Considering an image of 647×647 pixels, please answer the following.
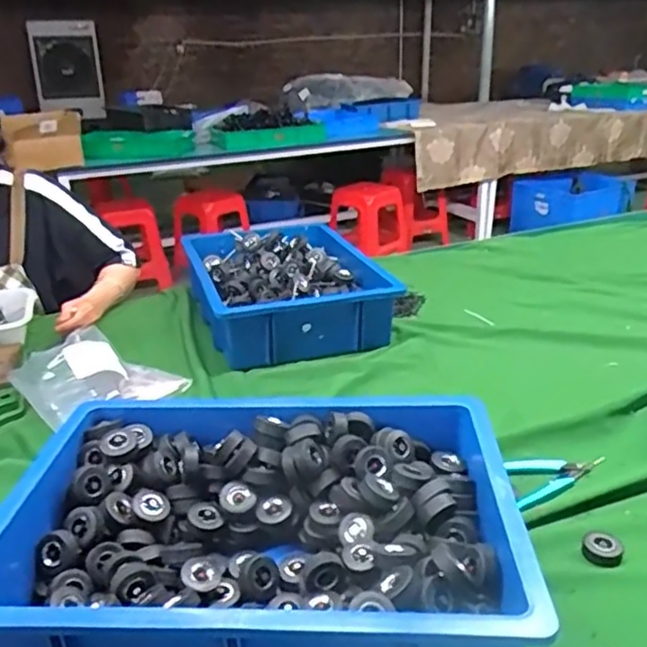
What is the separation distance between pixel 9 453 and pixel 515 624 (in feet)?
2.068

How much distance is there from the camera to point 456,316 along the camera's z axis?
1172 millimetres

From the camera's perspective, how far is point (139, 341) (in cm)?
116.3

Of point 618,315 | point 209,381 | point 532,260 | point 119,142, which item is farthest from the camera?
point 119,142

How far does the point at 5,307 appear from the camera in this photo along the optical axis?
112.7cm

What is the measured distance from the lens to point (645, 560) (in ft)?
2.065

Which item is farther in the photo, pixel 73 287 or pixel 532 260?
pixel 532 260

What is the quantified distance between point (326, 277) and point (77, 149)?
5.677 ft

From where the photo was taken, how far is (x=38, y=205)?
3.758ft

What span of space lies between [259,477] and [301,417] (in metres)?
0.076

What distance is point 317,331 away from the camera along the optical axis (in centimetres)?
100.6

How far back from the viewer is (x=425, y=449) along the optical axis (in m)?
0.688

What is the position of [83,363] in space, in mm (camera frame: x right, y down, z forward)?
(-333, 56, 900)

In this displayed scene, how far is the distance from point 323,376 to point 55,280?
555mm

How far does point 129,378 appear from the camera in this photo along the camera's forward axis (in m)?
0.928

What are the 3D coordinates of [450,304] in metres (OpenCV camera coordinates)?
(0.238, -0.036, 1.222)

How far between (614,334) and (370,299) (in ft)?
1.353

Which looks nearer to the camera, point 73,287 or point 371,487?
point 371,487

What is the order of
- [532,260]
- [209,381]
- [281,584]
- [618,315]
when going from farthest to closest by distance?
[532,260] → [618,315] → [209,381] → [281,584]

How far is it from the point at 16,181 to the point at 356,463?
2.820 ft

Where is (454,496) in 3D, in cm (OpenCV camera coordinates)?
(12.3, 16.2, 60.8)

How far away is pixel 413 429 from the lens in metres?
0.693
